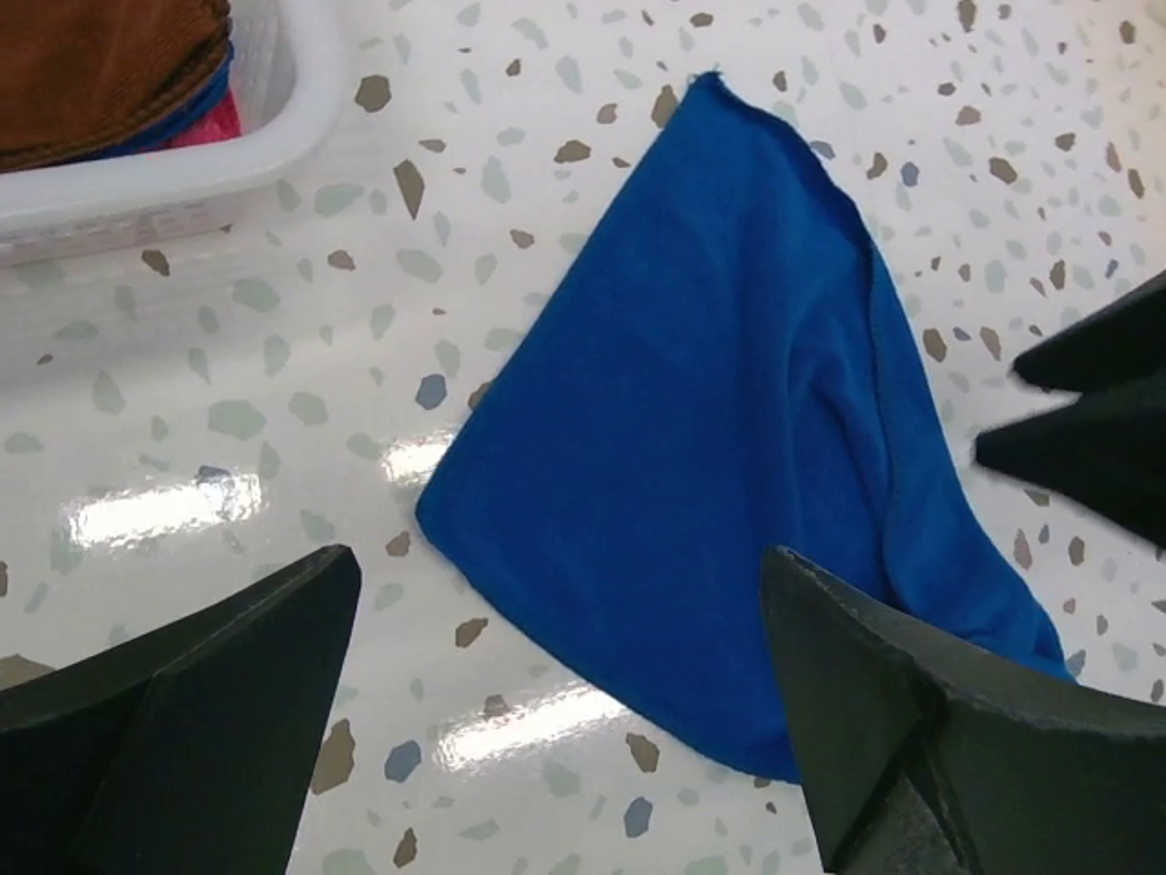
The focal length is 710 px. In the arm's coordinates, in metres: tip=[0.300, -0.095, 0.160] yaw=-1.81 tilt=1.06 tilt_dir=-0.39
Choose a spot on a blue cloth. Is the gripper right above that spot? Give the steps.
Blue cloth: at (715, 400)
Where the gripper would land: (470, 573)
Offset right in the picture ≈ 0.109 m
Offset up in the picture ≈ 0.080 m
Picture right, in the arm's axes = (cos(yaw), sin(yaw)) = (cos(-1.81), sin(-1.81)) = (-0.237, -0.972)
Picture up, in the arm's axes = (-sin(yaw), cos(yaw)) = (0.972, -0.237)
Move = offset right × picture right + offset up × picture up = 0.109 × (-0.237, -0.972) + 0.080 × (0.972, -0.237) = (0.052, -0.125) m
New position = tip + move = (0.300, -0.095) + (0.052, -0.125) = (0.352, -0.220) m
Length of the move = √(0.052² + (-0.125)²) = 0.135 m
Lined up (within 0.02 m)? 0.135 ≥ 0.02, so no
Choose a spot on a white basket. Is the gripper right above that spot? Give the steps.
White basket: at (135, 199)
Where the gripper would land: (470, 573)
Offset right in the picture ≈ -0.101 m
Offset up in the picture ≈ 0.090 m
Picture right, in the arm's axes = (cos(yaw), sin(yaw)) = (cos(-1.81), sin(-1.81)) = (-0.237, -0.972)
Picture up, in the arm's axes = (-sin(yaw), cos(yaw)) = (0.972, -0.237)
Move = offset right × picture right + offset up × picture up = -0.101 × (-0.237, -0.972) + 0.090 × (0.972, -0.237) = (0.111, 0.077) m
New position = tip + move = (0.300, -0.095) + (0.111, 0.077) = (0.411, -0.018) m
Length of the move = √(0.111² + 0.077²) = 0.135 m
Lined up (within 0.02 m)? 0.135 ≥ 0.02, so no
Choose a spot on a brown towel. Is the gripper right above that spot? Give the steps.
Brown towel: at (95, 72)
Where the gripper would land: (470, 573)
Offset right in the picture ≈ -0.132 m
Offset up in the picture ≈ 0.153 m
Picture right, in the arm's axes = (cos(yaw), sin(yaw)) = (cos(-1.81), sin(-1.81)) = (-0.237, -0.972)
Picture up, in the arm's axes = (-sin(yaw), cos(yaw)) = (0.972, -0.237)
Move = offset right × picture right + offset up × picture up = -0.132 × (-0.237, -0.972) + 0.153 × (0.972, -0.237) = (0.180, 0.092) m
New position = tip + move = (0.300, -0.095) + (0.180, 0.092) = (0.480, -0.003) m
Length of the move = √(0.180² + 0.092²) = 0.202 m
Lined up (within 0.02 m)? 0.202 ≥ 0.02, so no
